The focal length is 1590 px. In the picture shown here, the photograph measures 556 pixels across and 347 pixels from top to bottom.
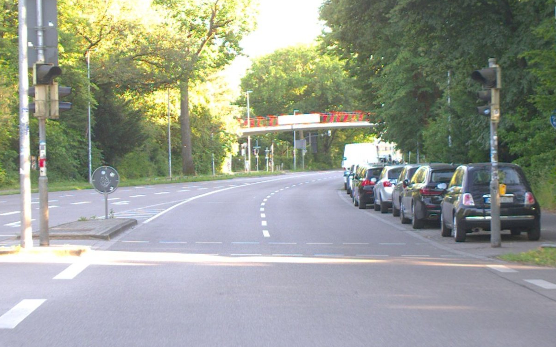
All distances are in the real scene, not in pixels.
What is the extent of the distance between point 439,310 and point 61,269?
23.0ft

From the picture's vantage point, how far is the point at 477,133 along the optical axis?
65.0 meters

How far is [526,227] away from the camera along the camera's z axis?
3055 cm

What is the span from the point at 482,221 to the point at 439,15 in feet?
79.3

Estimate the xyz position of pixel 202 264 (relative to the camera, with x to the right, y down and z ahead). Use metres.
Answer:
(-1.08, 1.30, 22.70)

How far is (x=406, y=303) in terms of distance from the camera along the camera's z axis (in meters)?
16.9

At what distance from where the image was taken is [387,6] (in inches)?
2127

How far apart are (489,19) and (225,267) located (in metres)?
33.3

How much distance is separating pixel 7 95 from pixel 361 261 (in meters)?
56.0

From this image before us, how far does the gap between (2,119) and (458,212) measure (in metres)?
49.6

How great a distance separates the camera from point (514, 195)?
29.8 m

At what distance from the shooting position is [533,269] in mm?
22272

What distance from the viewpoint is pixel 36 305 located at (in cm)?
1640

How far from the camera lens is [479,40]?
53469 mm

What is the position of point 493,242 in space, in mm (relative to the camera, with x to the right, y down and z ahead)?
(3858, 1227, 28653)

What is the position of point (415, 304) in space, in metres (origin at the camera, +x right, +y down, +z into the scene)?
(1.45, 1.37, 16.83)

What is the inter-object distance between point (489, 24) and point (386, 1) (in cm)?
362

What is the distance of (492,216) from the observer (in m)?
29.8
